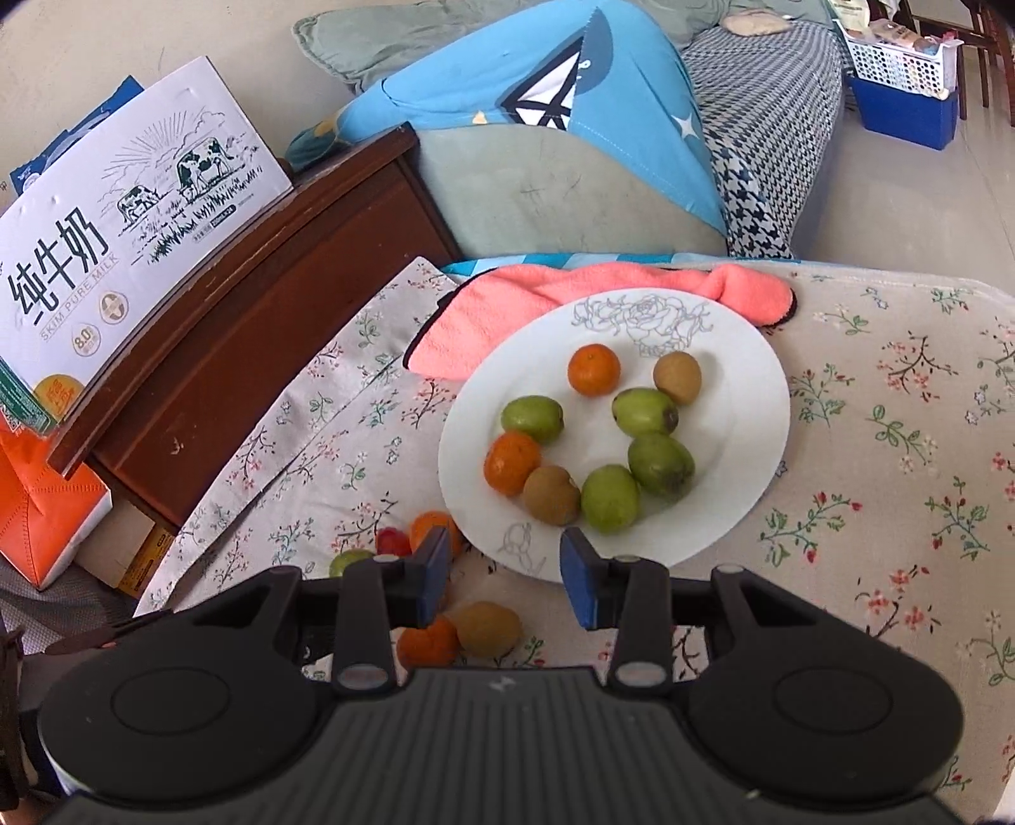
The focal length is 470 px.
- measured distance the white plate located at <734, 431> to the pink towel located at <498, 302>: 216 mm
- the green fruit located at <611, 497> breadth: 27 mm
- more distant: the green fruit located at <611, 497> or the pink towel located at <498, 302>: the pink towel
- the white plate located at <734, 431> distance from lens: 219 mm
